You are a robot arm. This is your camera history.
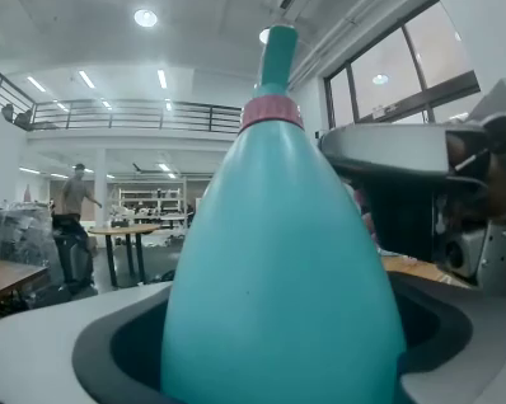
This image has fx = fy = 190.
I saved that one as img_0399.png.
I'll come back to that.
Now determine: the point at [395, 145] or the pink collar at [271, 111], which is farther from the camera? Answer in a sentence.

That would be the pink collar at [271, 111].

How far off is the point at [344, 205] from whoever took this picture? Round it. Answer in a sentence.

The point at [344, 205] sits about 6 cm away.

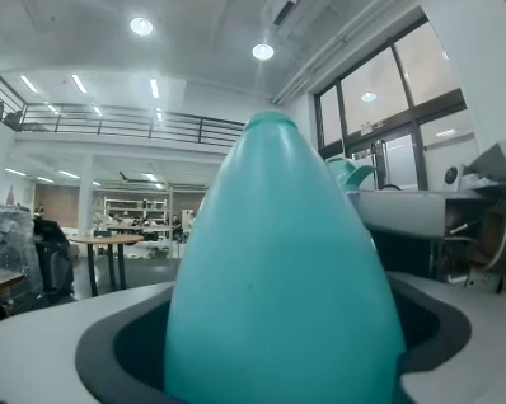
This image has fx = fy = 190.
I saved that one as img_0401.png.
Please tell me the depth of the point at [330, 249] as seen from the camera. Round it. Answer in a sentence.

It's about 6 cm away.

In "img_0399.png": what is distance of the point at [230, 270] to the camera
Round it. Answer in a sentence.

It's 5 cm away.

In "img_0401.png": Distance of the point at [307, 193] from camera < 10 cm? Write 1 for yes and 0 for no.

1

